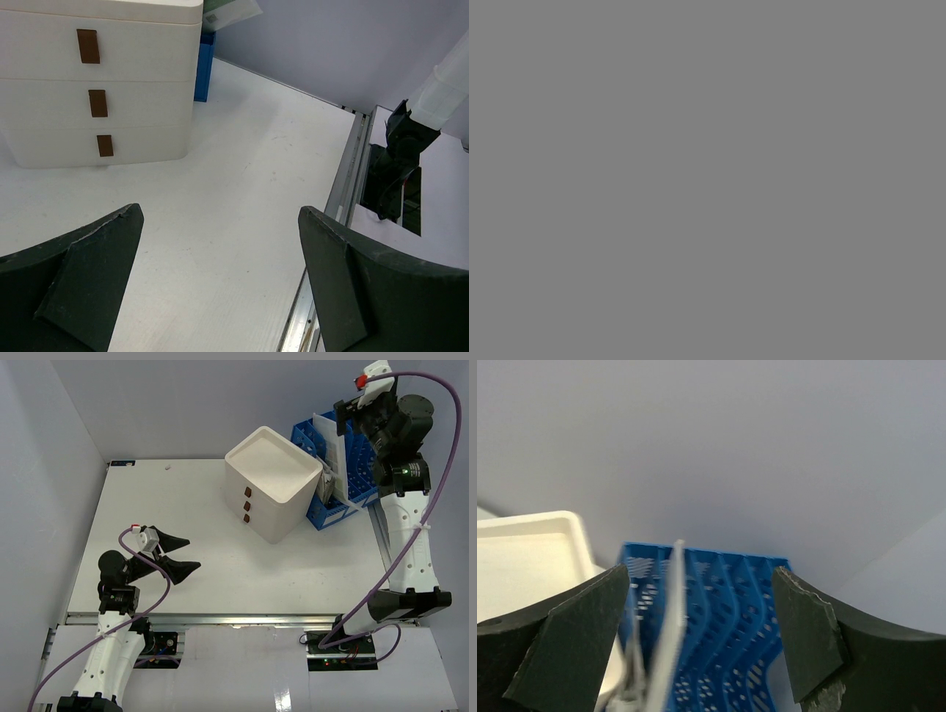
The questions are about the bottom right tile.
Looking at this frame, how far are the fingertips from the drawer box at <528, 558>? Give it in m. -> Roughly 0.357 m.
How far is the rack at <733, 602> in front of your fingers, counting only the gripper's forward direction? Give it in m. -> About 0.124 m.
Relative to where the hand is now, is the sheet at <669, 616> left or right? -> It's left for the sheet at <669, 616>.
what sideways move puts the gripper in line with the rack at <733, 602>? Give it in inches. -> It's 1.6 in right.
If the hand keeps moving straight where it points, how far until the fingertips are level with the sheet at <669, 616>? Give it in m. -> 0.067 m ahead.
